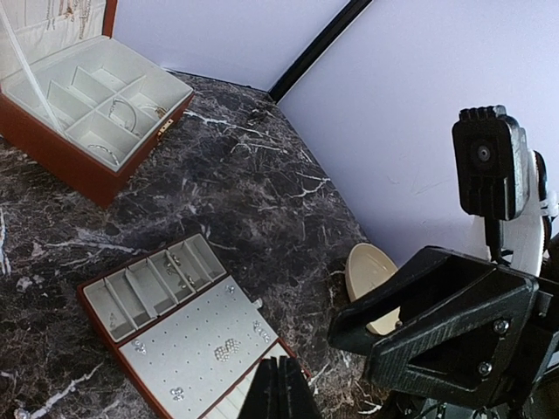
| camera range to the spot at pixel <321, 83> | 75.0 centimeters |
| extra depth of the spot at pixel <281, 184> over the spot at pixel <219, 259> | 21.2 centimeters |
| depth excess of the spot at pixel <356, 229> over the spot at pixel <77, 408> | 45.7 centimeters |
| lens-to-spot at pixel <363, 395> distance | 35.7 centimeters |
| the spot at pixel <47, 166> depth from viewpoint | 26.1 centimeters |
